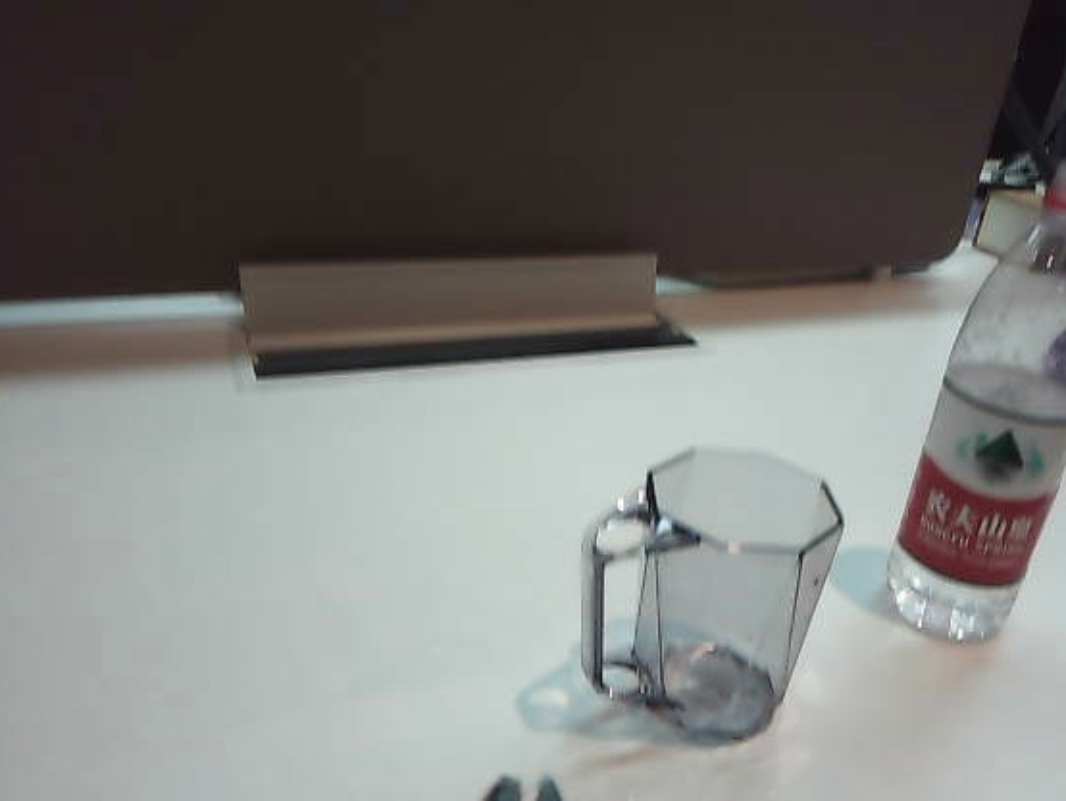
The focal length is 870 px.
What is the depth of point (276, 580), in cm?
44.1
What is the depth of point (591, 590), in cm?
33.6
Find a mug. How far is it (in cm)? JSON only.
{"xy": [728, 588], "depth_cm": 33.1}
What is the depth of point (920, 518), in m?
0.438
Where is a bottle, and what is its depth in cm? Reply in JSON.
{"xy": [999, 413], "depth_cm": 39.2}
